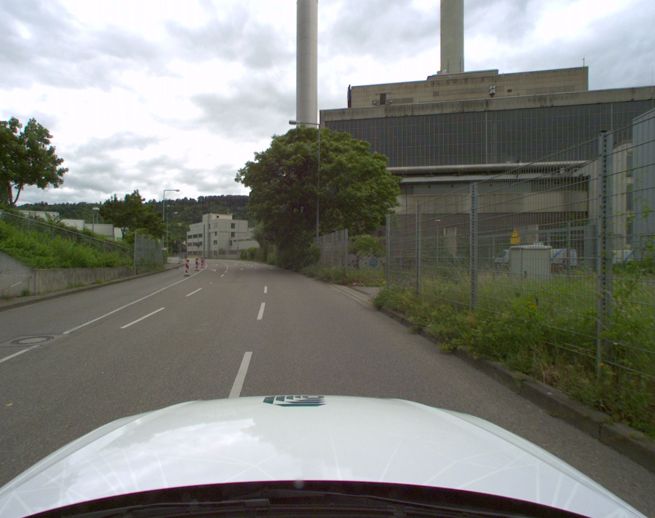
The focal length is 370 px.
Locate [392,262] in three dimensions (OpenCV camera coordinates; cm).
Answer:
(182, 9, 1108)

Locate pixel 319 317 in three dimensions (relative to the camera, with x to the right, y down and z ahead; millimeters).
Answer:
(-240, 1406, 9167)

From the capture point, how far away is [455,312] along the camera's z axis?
6658 millimetres

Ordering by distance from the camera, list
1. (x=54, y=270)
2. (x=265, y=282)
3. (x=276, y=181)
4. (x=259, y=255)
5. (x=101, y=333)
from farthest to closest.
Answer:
1. (x=259, y=255)
2. (x=276, y=181)
3. (x=265, y=282)
4. (x=54, y=270)
5. (x=101, y=333)

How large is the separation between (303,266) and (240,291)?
12.8 metres

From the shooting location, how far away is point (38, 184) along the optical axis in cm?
1928

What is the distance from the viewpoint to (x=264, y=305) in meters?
11.2

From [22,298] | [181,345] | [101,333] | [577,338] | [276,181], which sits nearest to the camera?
[577,338]

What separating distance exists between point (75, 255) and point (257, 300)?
11.1 m

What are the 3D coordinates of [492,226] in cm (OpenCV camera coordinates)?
(245, -49, 591)

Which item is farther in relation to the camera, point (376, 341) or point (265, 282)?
point (265, 282)

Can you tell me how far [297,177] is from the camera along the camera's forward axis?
102 ft

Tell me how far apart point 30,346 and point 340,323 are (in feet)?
19.9

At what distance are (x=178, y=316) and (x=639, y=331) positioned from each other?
29.1ft

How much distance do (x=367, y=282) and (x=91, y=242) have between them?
65.9 feet

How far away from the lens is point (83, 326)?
26.5 feet

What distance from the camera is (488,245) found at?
6.04 metres

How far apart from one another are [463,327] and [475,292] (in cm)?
95

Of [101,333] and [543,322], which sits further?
[101,333]

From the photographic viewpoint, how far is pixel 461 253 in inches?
270

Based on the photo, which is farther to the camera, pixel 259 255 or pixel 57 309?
pixel 259 255

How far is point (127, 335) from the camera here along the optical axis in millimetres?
7186

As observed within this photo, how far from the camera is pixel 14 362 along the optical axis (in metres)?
5.30
